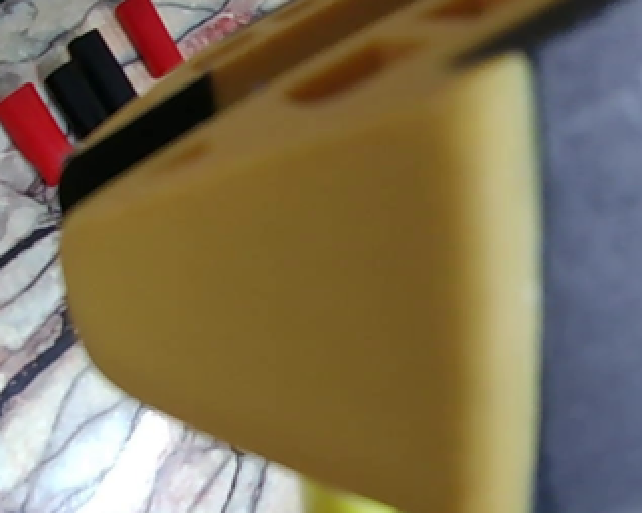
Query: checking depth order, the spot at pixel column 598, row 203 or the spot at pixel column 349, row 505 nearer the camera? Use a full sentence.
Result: Of the spot at pixel column 598, row 203 and the spot at pixel column 349, row 505, nearest the camera position is the spot at pixel column 598, row 203.
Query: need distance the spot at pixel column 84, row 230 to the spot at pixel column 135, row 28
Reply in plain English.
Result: Straight-line distance, the spot at pixel column 84, row 230 to the spot at pixel column 135, row 28: 24.9 centimeters.
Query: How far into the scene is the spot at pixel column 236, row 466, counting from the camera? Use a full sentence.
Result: The depth of the spot at pixel column 236, row 466 is 27.5 centimeters.
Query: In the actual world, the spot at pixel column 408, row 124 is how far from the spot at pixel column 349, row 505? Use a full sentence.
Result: A string stretched from the spot at pixel column 408, row 124 to the spot at pixel column 349, row 505 would measure 5.1 centimeters.
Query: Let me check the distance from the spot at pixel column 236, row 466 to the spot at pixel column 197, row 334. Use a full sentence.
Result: Going straight from the spot at pixel column 236, row 466 to the spot at pixel column 197, row 334 covers 24.2 centimeters.
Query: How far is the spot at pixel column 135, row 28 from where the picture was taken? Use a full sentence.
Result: Along the camera's viewing axis, the spot at pixel column 135, row 28 is 27.3 centimeters out.
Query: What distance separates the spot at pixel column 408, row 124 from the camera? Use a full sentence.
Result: Judging by eye, the spot at pixel column 408, row 124 is 3.7 centimeters from the camera.
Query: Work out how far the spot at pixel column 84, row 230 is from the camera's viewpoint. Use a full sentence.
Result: The spot at pixel column 84, row 230 lies at roughly 5.1 centimeters from the camera.
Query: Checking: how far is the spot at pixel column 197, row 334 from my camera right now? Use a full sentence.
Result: The distance from the camera to the spot at pixel column 197, row 334 comes out to 4.9 centimeters.
